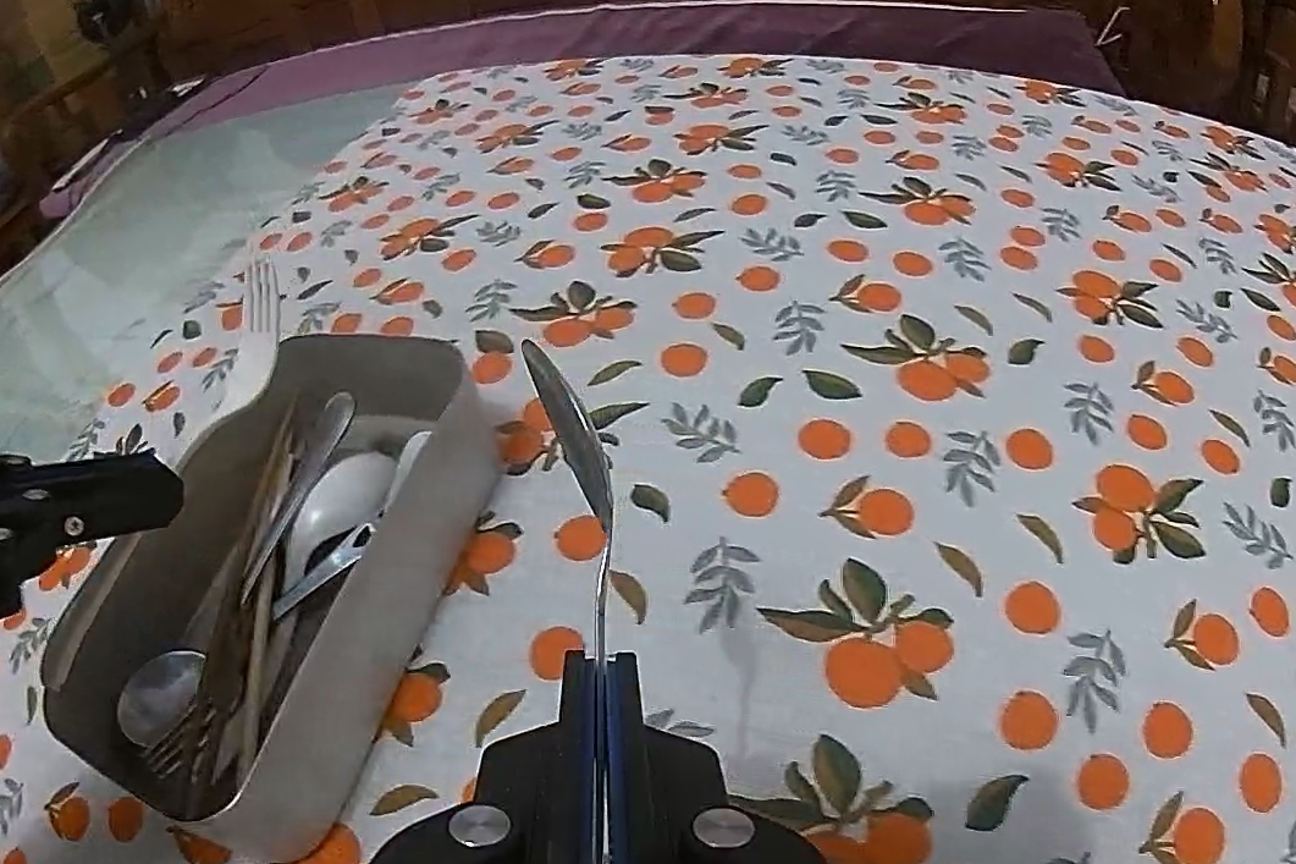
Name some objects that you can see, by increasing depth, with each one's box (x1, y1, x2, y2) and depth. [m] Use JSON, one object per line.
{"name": "gray utensil tray", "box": [43, 336, 501, 863], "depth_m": 0.274}
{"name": "purple seat cushion", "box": [150, 0, 1123, 137], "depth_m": 0.749}

